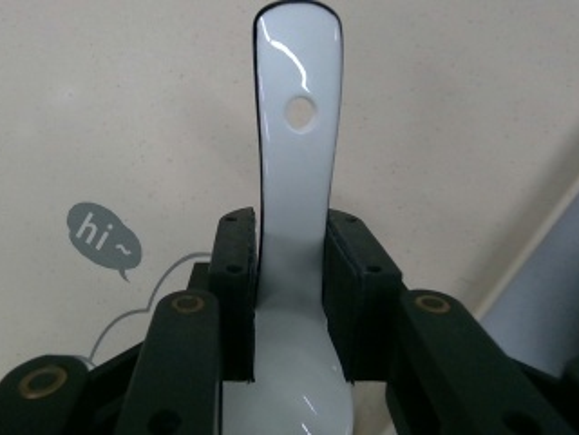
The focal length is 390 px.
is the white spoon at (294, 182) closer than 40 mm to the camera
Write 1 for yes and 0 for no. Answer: 0
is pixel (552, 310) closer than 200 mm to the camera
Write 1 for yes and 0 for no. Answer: 1
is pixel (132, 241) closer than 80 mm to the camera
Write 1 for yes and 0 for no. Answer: 0
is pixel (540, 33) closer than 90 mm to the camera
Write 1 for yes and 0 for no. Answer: 0
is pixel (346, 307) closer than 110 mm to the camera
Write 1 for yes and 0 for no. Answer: 1
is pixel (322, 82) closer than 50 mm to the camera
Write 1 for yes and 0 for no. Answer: 0
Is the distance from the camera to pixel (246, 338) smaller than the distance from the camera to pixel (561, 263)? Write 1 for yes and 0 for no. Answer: 1
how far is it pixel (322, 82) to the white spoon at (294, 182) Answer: 21 mm
